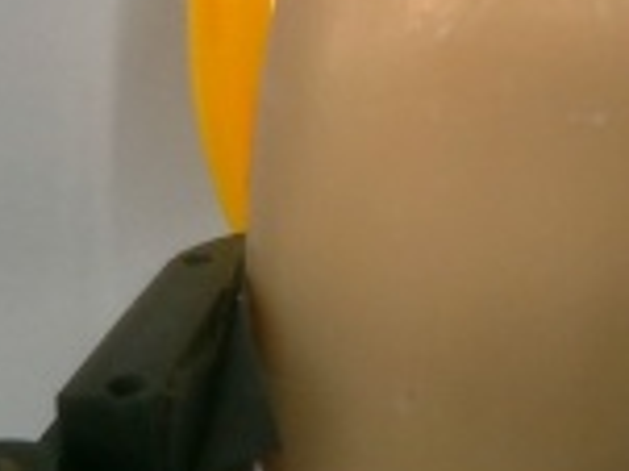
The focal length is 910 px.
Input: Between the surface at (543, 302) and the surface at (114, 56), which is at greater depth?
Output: the surface at (114, 56)
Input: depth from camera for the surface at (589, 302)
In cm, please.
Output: 7.3 cm
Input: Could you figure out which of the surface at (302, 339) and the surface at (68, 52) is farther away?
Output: the surface at (68, 52)
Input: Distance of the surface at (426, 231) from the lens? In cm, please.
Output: 7.5 cm
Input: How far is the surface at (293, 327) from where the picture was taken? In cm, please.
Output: 8.5 cm
